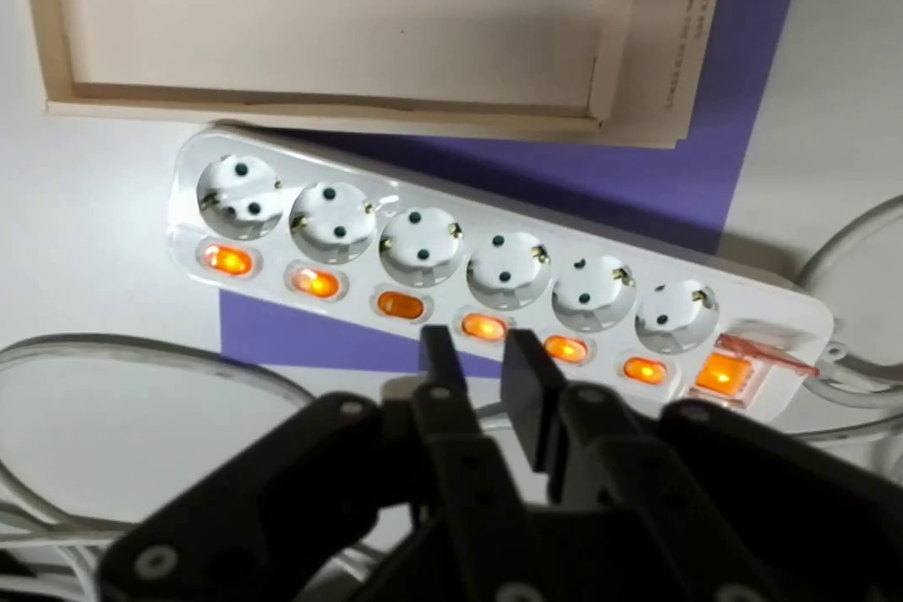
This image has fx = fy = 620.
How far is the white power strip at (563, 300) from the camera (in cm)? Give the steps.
Actual size: about 29.6 cm
Edges: (174, 189), (804, 369)
Size in pixels = sqrt((804 - 174)^2 + (369 - 189)^2) = 655 px
Depth = focal length * actual size / size in pixels = 620 * 29.6 / 655 = 28.0 cm
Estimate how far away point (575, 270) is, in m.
0.304
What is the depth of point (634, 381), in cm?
31.1
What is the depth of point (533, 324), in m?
0.299
